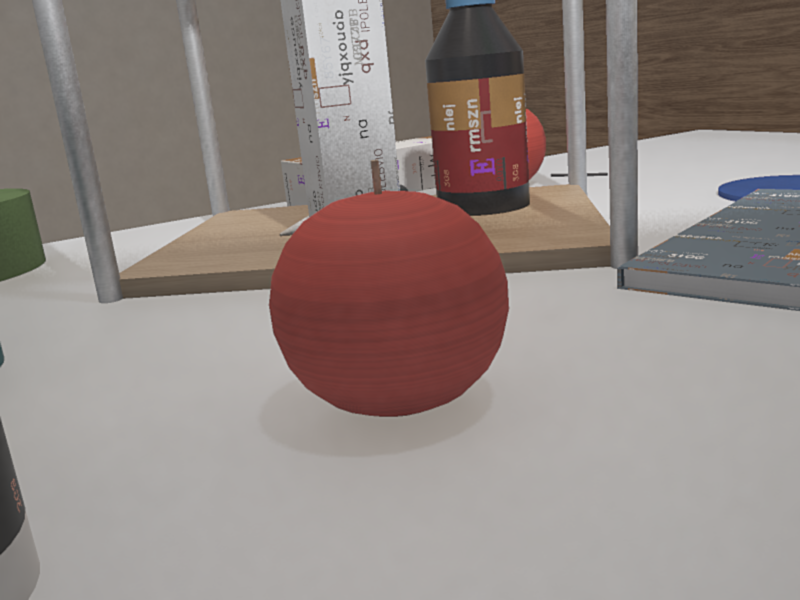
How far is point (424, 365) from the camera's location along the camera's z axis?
212 millimetres

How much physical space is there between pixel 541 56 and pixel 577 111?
3.876m

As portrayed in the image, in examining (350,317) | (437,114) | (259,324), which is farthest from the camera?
(437,114)

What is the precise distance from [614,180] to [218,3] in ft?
12.685

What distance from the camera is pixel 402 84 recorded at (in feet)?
15.264

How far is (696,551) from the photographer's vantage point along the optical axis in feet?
0.544

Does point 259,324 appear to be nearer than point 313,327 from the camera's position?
No

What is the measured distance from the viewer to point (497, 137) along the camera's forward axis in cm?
46.6

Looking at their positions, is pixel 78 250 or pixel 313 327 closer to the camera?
pixel 313 327

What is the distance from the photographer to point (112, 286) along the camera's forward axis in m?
0.407

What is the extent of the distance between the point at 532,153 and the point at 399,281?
41.8 cm

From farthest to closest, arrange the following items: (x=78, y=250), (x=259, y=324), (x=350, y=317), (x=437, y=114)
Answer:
(x=78, y=250) → (x=437, y=114) → (x=259, y=324) → (x=350, y=317)

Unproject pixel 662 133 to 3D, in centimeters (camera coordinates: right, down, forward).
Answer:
(128.0, -81.2, 374.5)

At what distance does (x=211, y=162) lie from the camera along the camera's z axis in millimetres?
574

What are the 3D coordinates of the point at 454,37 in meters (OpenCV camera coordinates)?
(0.033, -0.157, 0.458)

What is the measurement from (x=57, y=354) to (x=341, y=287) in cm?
18.5

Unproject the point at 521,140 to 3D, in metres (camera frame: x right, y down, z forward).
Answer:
(0.075, -0.099, 0.477)

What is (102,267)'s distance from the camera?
40.2 cm

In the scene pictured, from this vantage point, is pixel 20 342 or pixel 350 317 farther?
pixel 20 342

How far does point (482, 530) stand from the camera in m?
0.181

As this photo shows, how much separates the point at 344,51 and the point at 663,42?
11.907 feet

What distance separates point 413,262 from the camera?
0.209 meters

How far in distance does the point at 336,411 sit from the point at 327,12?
22.8 centimetres
